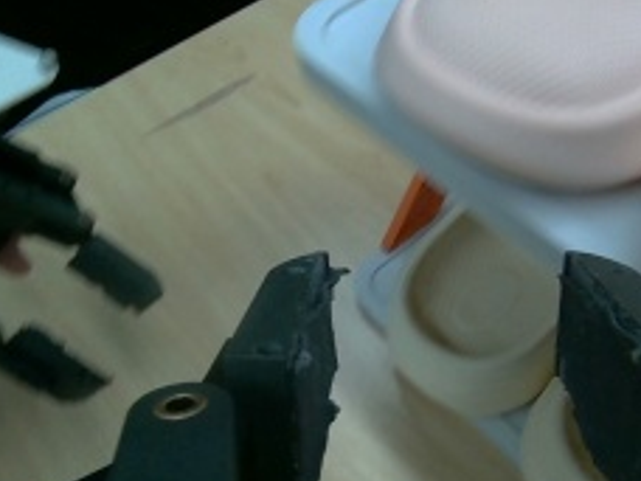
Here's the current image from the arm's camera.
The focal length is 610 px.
[request] Is the point at (x=240, y=243) more than 60 cm from where the picture was taken? Write 1 for yes and 0 for no.
[reply] 0
[request] How far is the point at (x=622, y=423) from me, looking through this camera?
[reply] 7.3 cm
[request] Looking at this photo, is the point at (x=184, y=206) or the point at (x=437, y=443) farther from where the picture was taken?
[reply] the point at (x=184, y=206)
[request] Depth reading at the point at (x=206, y=35)?
[reply] 50.3 cm
[request] Does the gap between the lens and the point at (x=102, y=400) exceed 80 cm? Write 1 for yes and 0 for no.
[reply] 0
[request] Report the depth value at the point at (x=566, y=428).
[reply] 22.1 cm
